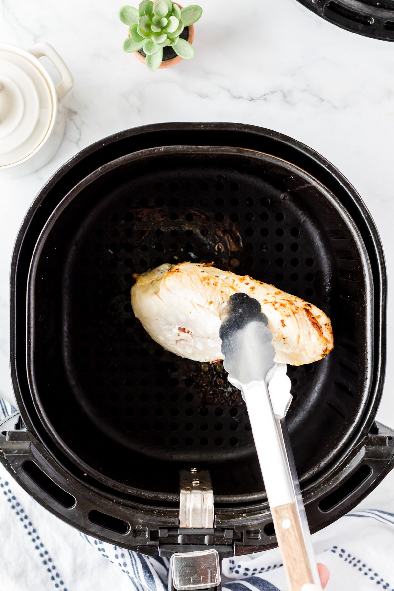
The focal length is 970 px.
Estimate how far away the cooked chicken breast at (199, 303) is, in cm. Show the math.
Opposite edges: (133, 310), (329, 318)
Actual size ≈ 13.6 cm
Size in the image = √((329 - 133)² + (318 - 310)²) = 196 px
Distance = focal length · actual size / size in the image = 970 · 13.6 / 196 = 67.3 cm
